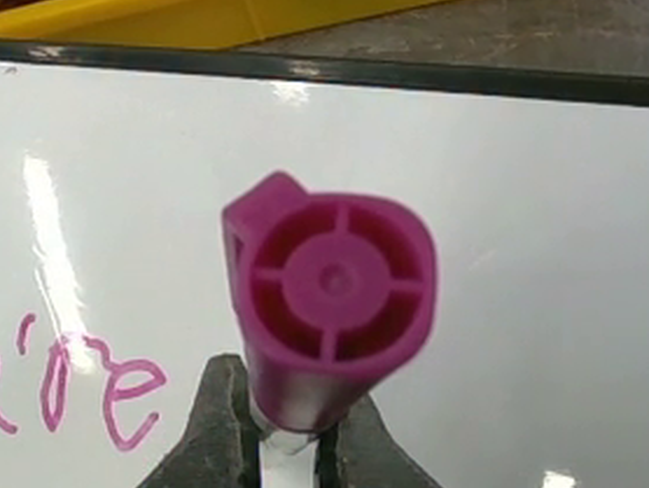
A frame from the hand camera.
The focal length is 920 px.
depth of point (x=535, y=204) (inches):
7.3
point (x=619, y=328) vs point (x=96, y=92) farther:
point (x=96, y=92)
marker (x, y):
(x=330, y=295)
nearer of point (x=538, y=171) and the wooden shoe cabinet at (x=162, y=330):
Not in frame
